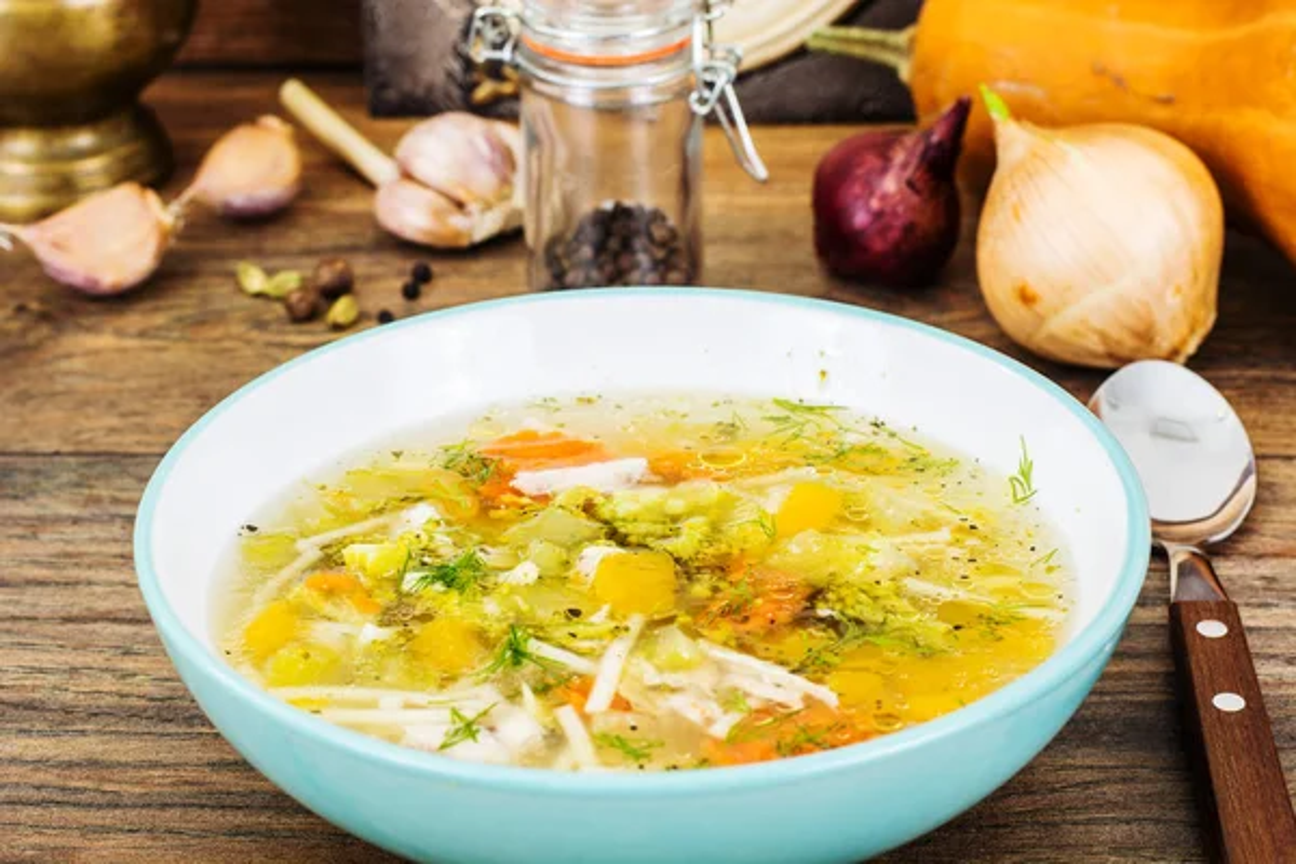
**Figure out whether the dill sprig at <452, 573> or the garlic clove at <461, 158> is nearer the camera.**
Closer: the dill sprig

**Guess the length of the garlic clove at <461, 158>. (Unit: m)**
Probably 0.035 meters.

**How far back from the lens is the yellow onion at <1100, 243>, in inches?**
About 26.3 inches from the camera.

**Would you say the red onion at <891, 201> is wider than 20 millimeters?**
Yes.

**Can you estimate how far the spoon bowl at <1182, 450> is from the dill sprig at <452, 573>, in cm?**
I'd say 19.5 centimeters.

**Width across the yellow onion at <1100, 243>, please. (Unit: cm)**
6.7 centimeters, roughly.

